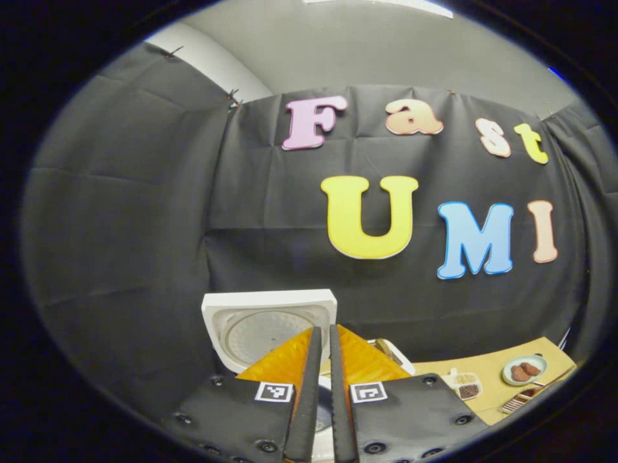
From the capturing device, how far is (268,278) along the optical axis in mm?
776

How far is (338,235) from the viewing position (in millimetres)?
712

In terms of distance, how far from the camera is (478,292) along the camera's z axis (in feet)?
1.785

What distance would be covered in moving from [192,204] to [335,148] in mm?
662

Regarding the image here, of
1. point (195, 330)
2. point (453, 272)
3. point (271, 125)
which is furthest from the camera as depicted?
point (271, 125)

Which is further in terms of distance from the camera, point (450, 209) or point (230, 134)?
point (230, 134)

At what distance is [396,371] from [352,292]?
0.652m

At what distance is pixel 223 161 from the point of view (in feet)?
3.008

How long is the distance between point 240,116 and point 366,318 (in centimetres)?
129.9

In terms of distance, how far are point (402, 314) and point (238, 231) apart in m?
0.741

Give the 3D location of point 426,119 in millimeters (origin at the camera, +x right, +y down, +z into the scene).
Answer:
(496, -565, 660)

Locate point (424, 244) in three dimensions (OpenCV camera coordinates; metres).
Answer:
(0.398, 0.051, 0.630)

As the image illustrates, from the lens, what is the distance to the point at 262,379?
7.8 cm

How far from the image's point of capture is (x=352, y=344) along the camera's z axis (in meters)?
0.114

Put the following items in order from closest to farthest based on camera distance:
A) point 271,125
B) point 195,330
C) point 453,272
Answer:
point 453,272, point 195,330, point 271,125

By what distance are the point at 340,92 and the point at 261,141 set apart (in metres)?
0.497

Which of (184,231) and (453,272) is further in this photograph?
(184,231)

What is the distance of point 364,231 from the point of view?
0.699 meters

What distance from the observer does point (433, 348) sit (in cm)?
57.9

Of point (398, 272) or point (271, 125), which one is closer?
point (398, 272)

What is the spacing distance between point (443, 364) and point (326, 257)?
2.177 feet

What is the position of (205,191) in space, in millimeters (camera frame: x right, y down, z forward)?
(-484, -212, 857)

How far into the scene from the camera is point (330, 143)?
0.784m
